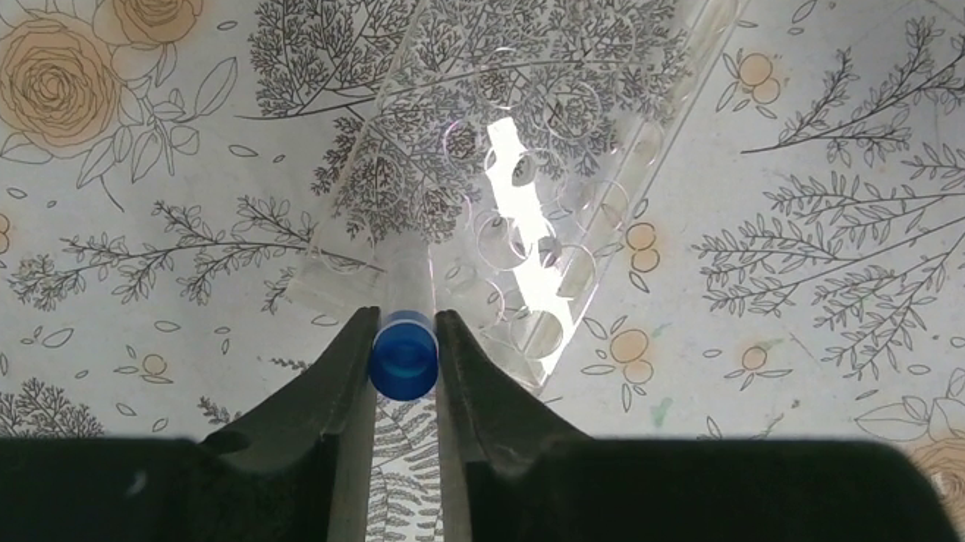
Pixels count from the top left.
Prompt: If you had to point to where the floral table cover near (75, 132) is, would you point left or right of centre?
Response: Left

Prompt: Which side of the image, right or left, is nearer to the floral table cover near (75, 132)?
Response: Left

